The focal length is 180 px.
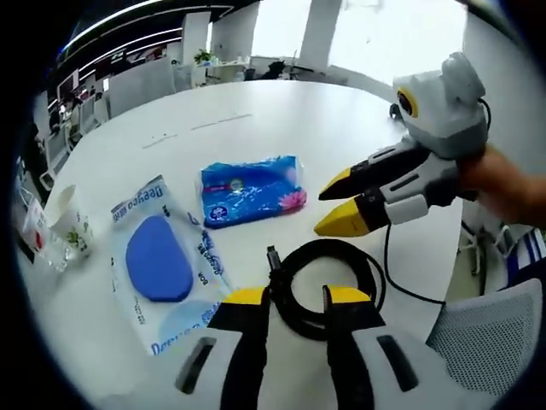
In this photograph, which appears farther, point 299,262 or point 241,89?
point 241,89

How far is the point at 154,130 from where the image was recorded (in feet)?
1.137

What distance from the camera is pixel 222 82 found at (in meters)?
3.048

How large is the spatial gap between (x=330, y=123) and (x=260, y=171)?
1.134 ft

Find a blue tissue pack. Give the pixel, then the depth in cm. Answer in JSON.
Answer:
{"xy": [252, 190], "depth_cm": 22.7}

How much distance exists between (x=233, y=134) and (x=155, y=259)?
0.963 feet

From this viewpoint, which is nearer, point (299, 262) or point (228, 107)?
point (299, 262)

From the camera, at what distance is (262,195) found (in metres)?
0.225

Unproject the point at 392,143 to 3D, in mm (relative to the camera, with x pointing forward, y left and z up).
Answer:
(474, -318, 211)

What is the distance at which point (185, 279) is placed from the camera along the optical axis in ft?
0.463

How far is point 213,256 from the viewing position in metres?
0.165

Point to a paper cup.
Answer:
(68,218)

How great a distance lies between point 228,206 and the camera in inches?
8.18

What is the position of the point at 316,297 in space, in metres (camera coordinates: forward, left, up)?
(0.161, -0.025, -0.085)

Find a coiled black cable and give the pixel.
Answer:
[333, 247]

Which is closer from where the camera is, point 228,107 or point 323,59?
point 228,107

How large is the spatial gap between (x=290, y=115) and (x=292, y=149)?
0.198m

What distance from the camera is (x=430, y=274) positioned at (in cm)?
18.8

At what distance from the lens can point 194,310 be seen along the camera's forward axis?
0.126 meters

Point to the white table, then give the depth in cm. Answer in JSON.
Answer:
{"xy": [256, 120], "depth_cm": 41.1}

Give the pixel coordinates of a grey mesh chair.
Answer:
(486, 333)
